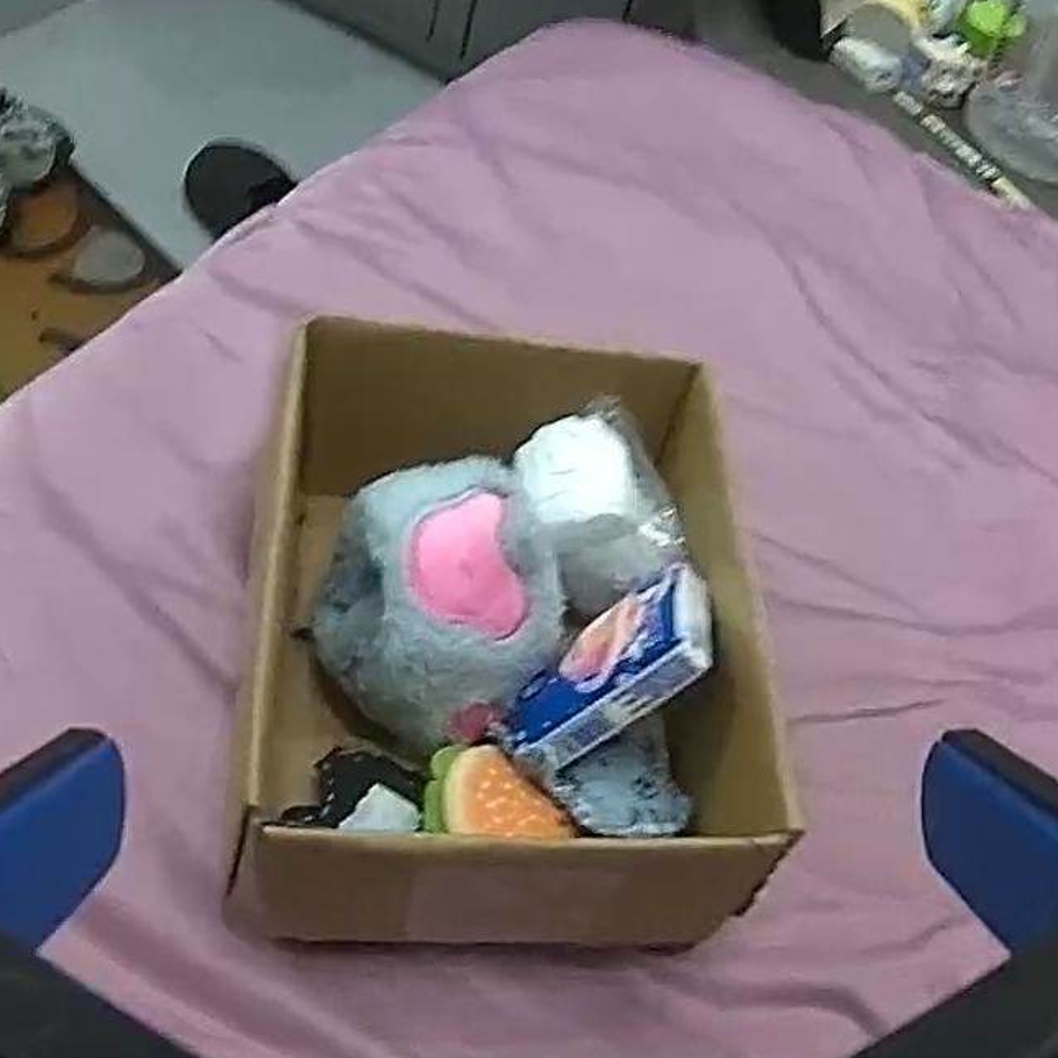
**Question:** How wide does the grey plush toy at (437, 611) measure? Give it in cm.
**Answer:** 9.1cm

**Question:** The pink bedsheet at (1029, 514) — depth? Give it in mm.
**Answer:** 572mm

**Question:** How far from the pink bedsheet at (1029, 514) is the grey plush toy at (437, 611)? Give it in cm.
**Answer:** 33.5cm

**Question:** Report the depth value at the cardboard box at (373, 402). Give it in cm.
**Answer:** 46.4cm

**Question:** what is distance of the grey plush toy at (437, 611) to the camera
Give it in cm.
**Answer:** 38.7cm

